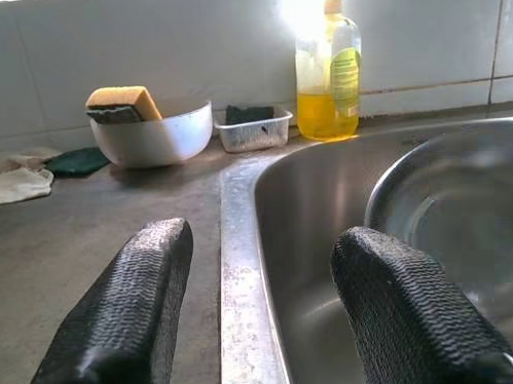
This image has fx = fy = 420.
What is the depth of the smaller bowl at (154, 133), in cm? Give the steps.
Actual span: about 12.7 cm
Edge pixels: (99, 145), (210, 123)
Span in the image = sqrt((210 - 99)^2 + (145 - 123)^2) = 113 px
Distance = focal length * actual span / span in the image = 420 * 12.7 / 113 = 47.2 cm
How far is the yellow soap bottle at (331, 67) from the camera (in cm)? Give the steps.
Actual span: about 7.0 cm
Edge pixels: (296, 67), (359, 67)
Span in the image = 359 - 296 = 63 px
Distance = focal length * actual span / span in the image = 420 * 7.0 / 63 = 46.7 cm
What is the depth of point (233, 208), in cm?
34.0
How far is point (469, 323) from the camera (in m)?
0.061
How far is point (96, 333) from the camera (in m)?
0.059
